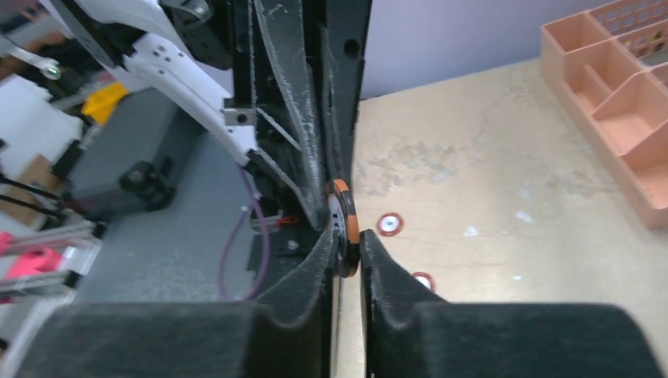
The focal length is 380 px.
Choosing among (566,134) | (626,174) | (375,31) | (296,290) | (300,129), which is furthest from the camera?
(375,31)

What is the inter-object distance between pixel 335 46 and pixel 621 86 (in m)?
0.460

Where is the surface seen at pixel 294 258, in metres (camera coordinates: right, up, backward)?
(-0.059, -0.105, -0.565)

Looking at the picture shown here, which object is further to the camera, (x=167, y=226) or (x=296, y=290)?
(x=167, y=226)

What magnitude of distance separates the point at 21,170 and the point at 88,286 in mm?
1473

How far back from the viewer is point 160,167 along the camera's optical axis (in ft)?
2.458

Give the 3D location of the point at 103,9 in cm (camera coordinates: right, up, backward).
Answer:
(-23.5, 18.4, -39.5)

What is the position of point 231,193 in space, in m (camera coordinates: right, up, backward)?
(-0.193, -0.009, -0.720)

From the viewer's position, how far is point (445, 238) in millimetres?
499

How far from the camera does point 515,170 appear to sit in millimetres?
520

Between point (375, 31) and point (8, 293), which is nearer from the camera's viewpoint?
point (375, 31)

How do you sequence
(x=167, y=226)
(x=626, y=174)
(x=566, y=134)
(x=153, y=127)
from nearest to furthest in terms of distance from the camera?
1. (x=626, y=174)
2. (x=566, y=134)
3. (x=167, y=226)
4. (x=153, y=127)

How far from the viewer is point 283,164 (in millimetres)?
198

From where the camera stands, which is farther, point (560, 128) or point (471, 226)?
point (560, 128)

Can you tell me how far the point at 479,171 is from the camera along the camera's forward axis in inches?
21.40

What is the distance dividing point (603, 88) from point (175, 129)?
30.15 inches

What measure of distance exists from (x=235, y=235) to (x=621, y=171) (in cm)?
56.6

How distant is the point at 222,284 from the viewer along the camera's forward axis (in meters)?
0.590

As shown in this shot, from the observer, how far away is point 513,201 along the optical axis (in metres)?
0.493

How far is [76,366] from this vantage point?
0.032 meters

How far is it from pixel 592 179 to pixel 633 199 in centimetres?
5.7

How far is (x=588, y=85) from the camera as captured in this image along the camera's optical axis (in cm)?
51.7

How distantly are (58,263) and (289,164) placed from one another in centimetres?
82.0
